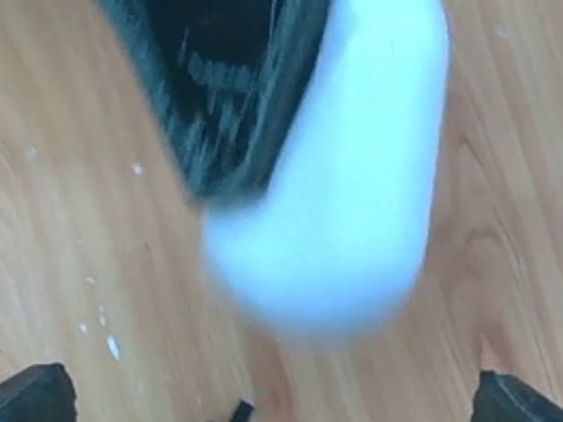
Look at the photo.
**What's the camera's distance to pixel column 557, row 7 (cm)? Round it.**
approx. 43 cm

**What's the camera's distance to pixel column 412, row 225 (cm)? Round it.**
approx. 15 cm

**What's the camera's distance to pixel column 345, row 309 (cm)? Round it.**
approx. 15 cm

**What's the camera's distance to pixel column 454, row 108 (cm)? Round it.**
approx. 40 cm

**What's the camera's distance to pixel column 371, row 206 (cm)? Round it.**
approx. 14 cm

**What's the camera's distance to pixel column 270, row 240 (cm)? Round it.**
approx. 15 cm

